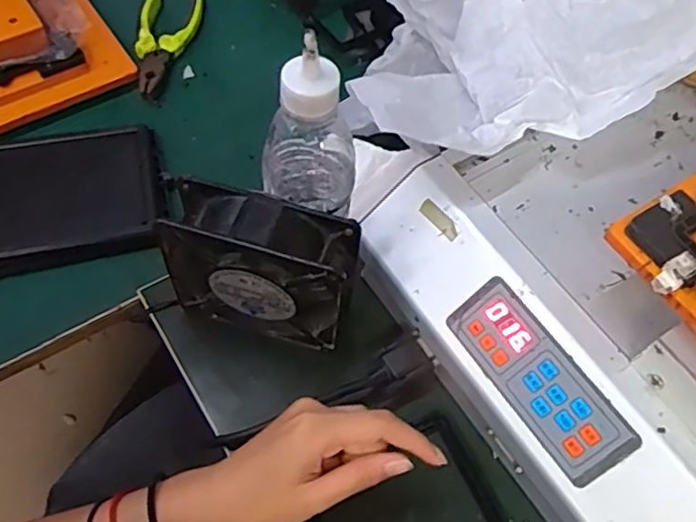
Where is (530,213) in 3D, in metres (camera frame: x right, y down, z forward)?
(0.113, -0.030, 0.389)

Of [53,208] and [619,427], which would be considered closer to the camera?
[619,427]

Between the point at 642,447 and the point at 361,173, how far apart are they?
303 millimetres

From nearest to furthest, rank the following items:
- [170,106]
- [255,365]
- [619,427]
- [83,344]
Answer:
[619,427] → [255,365] → [170,106] → [83,344]

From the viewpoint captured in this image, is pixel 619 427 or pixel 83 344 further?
pixel 83 344

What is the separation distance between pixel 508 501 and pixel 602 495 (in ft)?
0.305

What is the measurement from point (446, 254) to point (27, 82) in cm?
41.6

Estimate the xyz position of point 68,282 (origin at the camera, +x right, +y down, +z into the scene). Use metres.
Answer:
(-0.218, 0.017, 0.488)

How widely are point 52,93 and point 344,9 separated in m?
0.313

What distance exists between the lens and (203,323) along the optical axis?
0.467 m

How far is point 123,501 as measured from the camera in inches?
15.17

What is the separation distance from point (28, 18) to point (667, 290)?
547mm

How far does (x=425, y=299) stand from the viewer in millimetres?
391

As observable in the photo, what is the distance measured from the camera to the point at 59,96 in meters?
0.566

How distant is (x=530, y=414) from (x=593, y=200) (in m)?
0.143

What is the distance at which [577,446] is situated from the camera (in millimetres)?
335

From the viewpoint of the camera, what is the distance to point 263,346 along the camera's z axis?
1.508ft

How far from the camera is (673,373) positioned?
32.6cm

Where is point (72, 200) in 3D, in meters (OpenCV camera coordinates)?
(-0.226, -0.050, 0.513)

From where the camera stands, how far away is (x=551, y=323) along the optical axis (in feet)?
1.154

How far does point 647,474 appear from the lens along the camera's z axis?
319 millimetres

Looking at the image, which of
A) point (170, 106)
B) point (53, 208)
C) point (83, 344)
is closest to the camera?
point (53, 208)

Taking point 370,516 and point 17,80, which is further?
point 17,80
